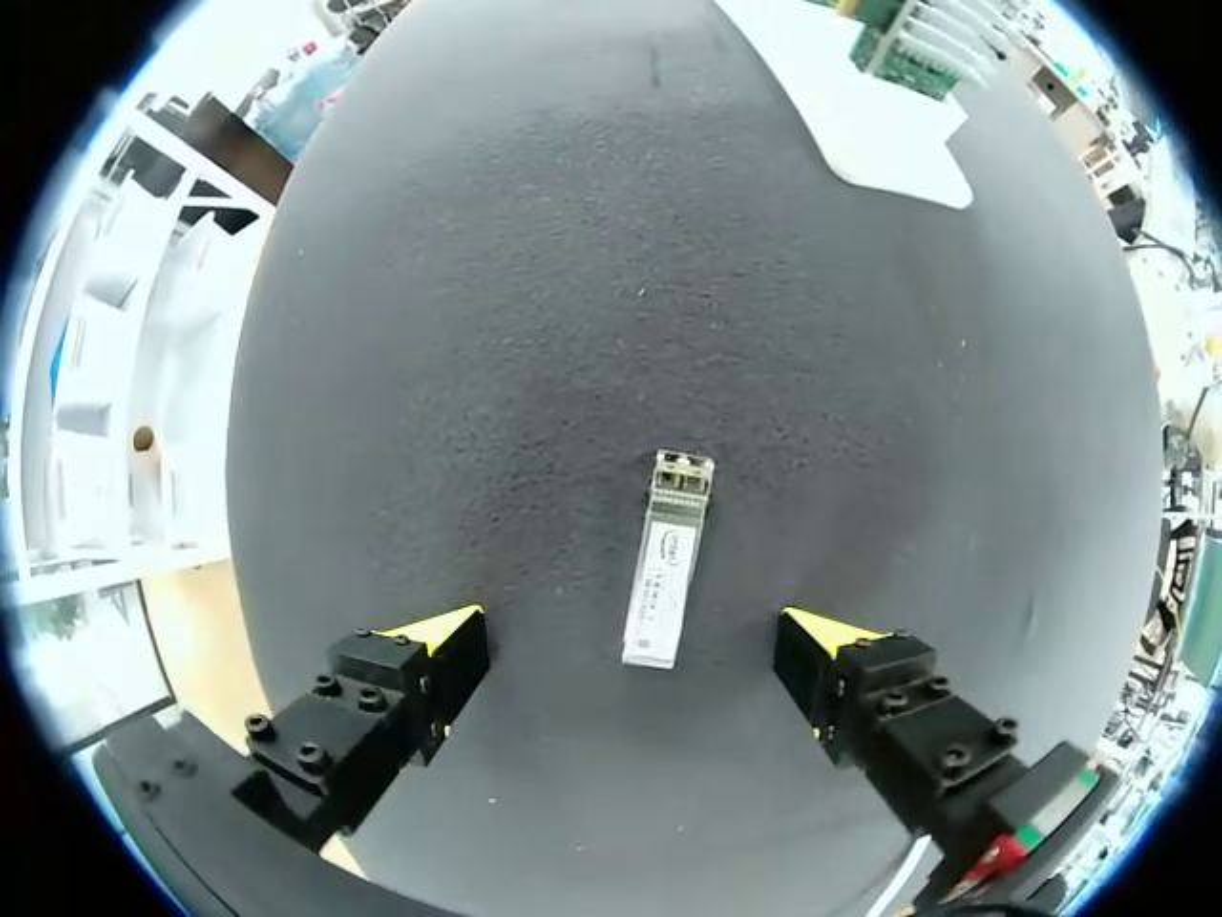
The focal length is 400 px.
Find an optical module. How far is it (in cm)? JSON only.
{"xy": [665, 562], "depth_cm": 9.8}
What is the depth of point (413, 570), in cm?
10.7
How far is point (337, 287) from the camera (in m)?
0.108
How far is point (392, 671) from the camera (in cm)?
6.2
